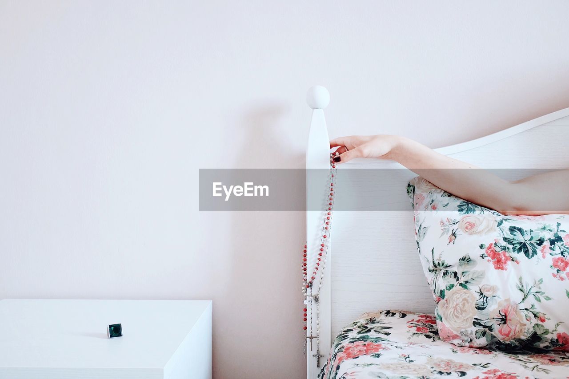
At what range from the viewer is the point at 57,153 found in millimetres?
1200

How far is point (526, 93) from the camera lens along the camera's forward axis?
3.76 ft

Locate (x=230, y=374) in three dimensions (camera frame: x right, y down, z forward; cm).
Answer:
(-18, 62, 119)

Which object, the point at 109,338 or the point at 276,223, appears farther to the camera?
the point at 276,223

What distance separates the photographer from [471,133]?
1153mm

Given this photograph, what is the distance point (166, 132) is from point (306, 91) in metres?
0.48

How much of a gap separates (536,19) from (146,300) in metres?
1.54

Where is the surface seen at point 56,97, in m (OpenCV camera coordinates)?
(-0.76, -0.31, 1.20)

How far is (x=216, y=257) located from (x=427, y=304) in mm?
673

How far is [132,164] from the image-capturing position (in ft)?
3.90

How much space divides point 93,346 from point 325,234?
66 cm

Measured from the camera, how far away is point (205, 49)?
1.18m

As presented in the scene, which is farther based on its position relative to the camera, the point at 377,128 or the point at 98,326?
the point at 377,128

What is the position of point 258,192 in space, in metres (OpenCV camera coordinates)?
(-0.09, 0.01, 1.18)

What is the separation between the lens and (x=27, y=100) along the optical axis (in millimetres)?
1204

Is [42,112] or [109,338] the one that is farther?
[42,112]

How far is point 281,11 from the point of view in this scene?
1.16 metres

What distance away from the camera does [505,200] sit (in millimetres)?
957

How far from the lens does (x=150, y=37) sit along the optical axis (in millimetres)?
1185

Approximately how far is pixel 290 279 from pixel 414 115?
668 mm

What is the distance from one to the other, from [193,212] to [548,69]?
1.23 meters
